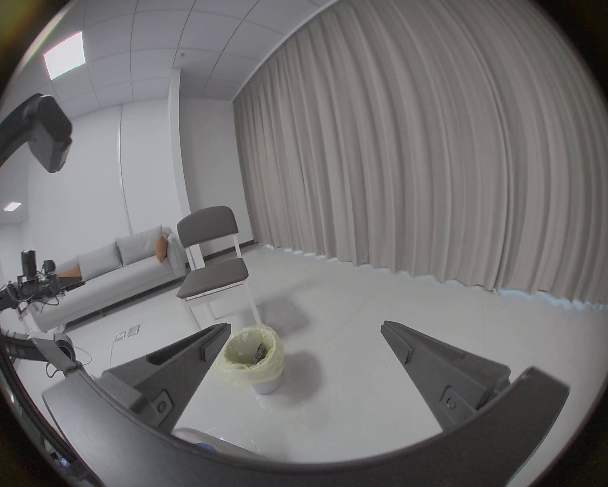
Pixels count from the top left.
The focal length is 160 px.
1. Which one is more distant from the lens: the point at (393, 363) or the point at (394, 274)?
The point at (394, 274), it's more distant.
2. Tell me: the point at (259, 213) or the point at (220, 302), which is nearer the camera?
The point at (220, 302) is nearer the lens.
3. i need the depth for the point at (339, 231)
I'd estimate 1.58 metres.
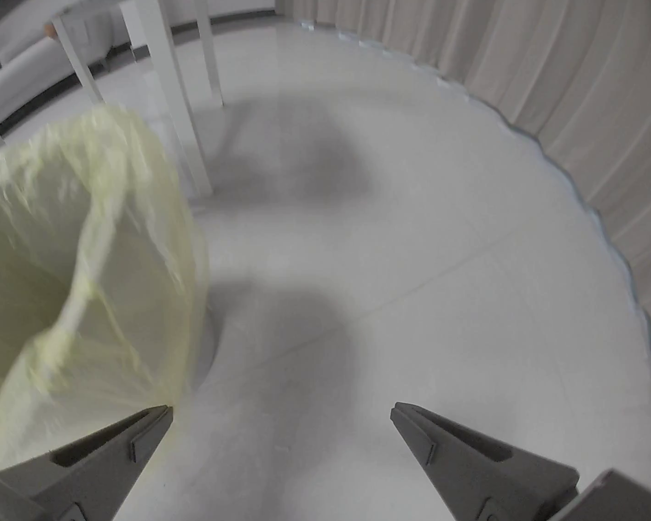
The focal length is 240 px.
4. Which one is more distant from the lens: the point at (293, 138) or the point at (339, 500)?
The point at (293, 138), it's more distant.
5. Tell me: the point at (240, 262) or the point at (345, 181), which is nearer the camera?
The point at (240, 262) is nearer the lens.
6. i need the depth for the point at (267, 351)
I'd estimate 0.26 metres.
